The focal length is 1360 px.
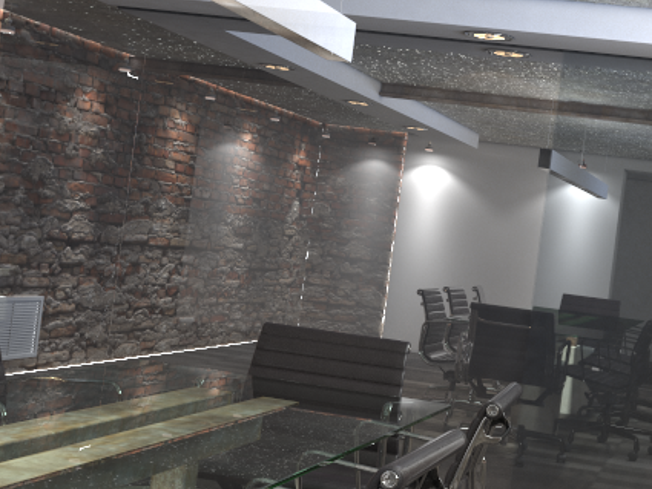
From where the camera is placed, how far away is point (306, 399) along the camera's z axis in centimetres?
355

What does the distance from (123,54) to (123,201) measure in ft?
2.17

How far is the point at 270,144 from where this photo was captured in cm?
604

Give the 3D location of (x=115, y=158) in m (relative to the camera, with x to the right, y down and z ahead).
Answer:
(-0.93, -0.39, 6.26)

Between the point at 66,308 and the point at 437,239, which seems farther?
the point at 66,308

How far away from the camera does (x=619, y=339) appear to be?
554cm

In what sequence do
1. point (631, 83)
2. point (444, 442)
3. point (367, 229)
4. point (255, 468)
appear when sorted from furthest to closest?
point (367, 229) > point (631, 83) > point (255, 468) > point (444, 442)

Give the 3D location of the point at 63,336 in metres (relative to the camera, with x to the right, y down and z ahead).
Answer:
(-1.16, 0.41, 6.32)

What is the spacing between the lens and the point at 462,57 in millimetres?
5791

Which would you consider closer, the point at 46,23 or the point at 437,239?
the point at 437,239

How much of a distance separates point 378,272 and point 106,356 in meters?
1.31

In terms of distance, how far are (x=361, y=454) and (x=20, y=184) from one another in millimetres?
2850

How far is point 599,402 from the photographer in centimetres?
556

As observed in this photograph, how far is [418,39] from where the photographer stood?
5.85 m

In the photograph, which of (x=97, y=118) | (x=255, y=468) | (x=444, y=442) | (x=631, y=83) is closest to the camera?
(x=444, y=442)

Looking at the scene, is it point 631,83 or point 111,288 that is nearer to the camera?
point 631,83

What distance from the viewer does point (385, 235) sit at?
5877mm

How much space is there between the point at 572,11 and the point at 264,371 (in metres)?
2.00

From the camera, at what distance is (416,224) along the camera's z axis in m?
5.83

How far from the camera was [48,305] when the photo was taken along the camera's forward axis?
6.34 meters

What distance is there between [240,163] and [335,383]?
2.10 m

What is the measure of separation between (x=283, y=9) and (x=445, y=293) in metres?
2.66

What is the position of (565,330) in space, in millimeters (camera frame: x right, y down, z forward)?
(994, 359, 5604)
